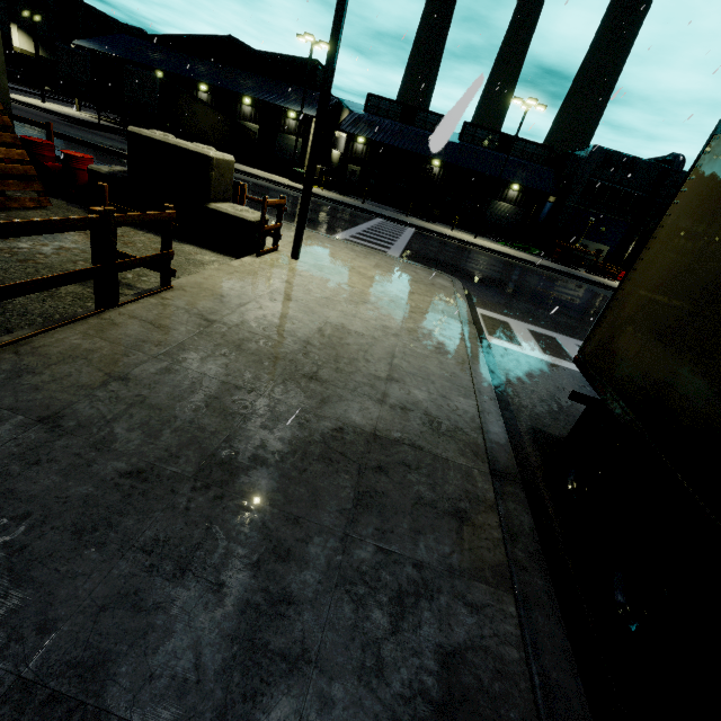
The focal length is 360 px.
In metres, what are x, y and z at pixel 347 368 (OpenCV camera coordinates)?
(-0.17, 0.11, 4.82)

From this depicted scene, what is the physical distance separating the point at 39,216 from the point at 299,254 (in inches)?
203

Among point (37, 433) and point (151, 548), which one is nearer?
point (151, 548)

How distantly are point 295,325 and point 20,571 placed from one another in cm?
411

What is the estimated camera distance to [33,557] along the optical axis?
6.54ft

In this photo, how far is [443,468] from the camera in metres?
3.58

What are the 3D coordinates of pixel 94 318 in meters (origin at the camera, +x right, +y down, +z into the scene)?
(-3.13, -0.50, 4.23)

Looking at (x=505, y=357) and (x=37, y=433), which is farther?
(x=505, y=357)

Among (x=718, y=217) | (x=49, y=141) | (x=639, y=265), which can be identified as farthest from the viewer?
(x=49, y=141)

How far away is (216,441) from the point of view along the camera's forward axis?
10.1ft

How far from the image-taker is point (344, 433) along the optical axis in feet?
11.9

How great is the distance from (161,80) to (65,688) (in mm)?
33493

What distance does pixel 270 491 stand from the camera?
2.79 metres

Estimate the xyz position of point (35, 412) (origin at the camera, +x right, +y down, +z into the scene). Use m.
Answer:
(-2.56, 0.41, 2.84)

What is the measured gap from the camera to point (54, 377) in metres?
3.22

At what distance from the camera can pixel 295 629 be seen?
2.03m

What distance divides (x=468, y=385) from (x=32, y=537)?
4.84 meters

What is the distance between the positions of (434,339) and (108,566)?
562 cm

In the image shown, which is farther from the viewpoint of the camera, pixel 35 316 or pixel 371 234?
pixel 371 234

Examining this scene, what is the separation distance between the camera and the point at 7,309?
4.18m

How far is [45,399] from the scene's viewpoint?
9.78ft

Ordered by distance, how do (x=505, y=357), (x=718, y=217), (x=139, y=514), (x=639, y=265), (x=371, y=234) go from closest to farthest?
(x=139, y=514)
(x=718, y=217)
(x=639, y=265)
(x=505, y=357)
(x=371, y=234)

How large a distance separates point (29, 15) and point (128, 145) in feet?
281
